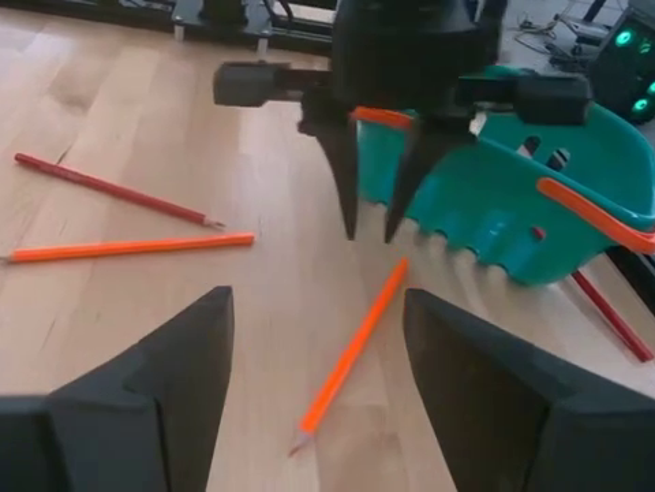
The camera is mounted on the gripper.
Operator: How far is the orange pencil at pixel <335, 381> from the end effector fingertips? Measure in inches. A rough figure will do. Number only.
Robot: 7
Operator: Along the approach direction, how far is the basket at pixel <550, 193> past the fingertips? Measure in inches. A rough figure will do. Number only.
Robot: 7
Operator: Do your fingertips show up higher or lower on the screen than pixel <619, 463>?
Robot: higher
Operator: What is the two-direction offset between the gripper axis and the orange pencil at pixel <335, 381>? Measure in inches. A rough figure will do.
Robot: 1 right, 4 down
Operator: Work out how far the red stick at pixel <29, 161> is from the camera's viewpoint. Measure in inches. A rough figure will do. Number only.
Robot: 14
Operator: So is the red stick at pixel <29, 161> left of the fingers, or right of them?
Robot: left
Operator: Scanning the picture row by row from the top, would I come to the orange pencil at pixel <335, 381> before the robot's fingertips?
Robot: no
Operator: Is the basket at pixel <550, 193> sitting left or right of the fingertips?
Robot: right
